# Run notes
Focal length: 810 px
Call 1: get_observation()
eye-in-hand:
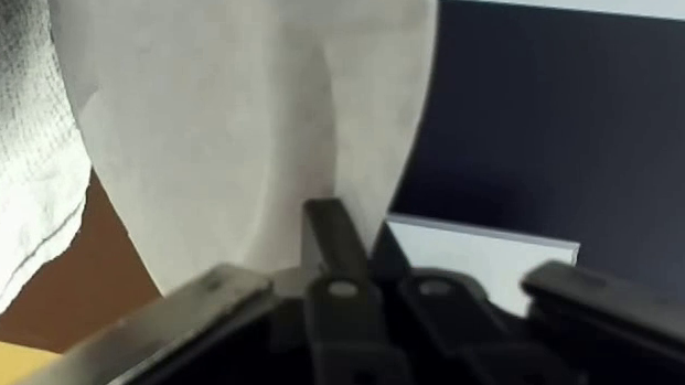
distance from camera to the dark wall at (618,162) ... 2.18 meters.
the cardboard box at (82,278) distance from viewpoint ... 0.48 meters.
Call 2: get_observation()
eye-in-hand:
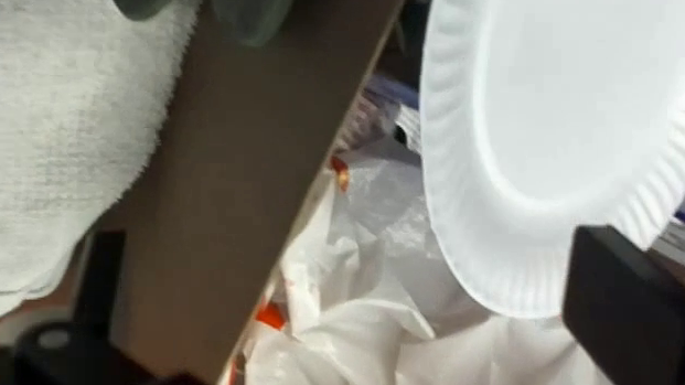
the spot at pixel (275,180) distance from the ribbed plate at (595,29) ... 0.16 meters.
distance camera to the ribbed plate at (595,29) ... 0.35 meters.
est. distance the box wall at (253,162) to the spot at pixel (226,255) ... 0.04 meters.
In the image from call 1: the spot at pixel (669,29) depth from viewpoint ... 2.09 meters.
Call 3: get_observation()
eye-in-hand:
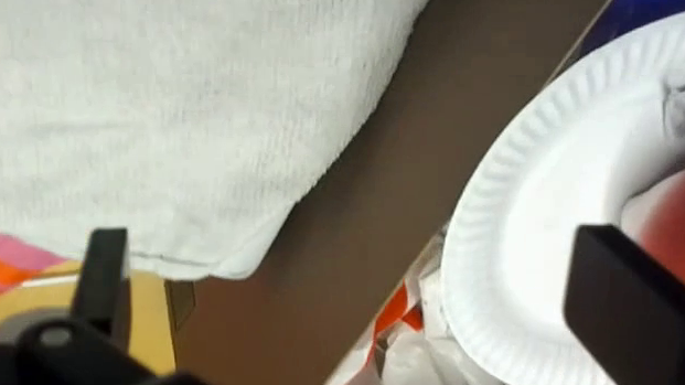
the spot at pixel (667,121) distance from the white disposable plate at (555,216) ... 0.07 meters.
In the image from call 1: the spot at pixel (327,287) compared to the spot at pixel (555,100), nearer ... The spot at pixel (327,287).
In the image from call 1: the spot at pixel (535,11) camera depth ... 2.11 meters.
